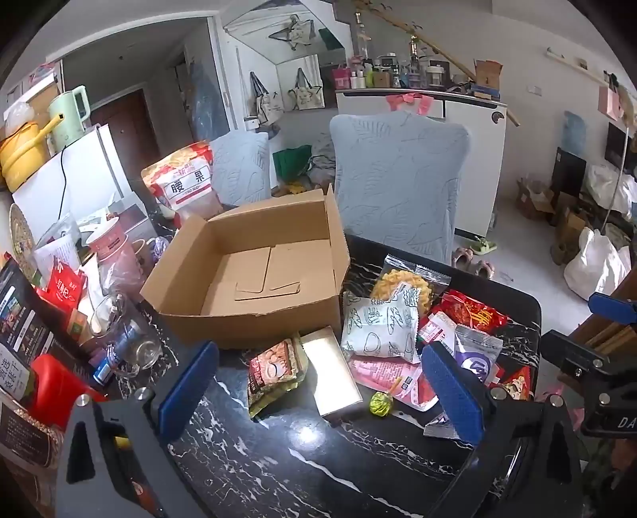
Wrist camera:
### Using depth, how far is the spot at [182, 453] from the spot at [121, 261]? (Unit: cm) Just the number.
33.2

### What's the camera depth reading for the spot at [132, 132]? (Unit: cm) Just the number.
234.6

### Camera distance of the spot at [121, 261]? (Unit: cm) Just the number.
33.5

